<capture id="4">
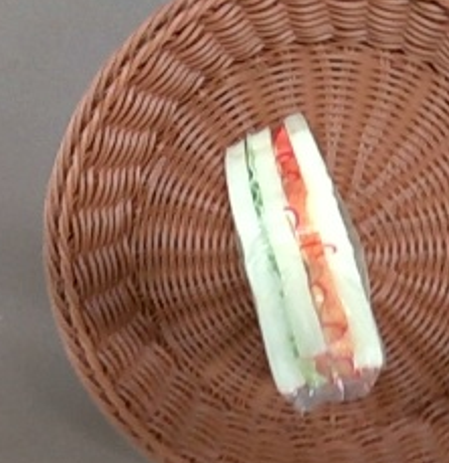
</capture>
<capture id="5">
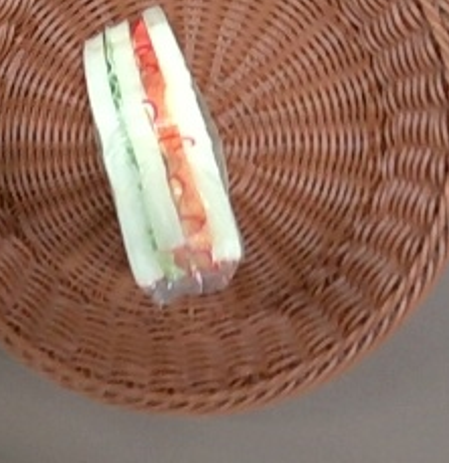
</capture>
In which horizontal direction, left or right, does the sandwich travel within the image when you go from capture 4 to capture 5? left
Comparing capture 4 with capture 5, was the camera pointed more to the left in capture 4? yes
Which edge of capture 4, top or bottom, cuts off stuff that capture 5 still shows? bottom
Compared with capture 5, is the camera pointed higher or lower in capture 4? higher
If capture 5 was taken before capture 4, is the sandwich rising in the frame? no
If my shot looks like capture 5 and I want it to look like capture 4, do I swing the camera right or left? left
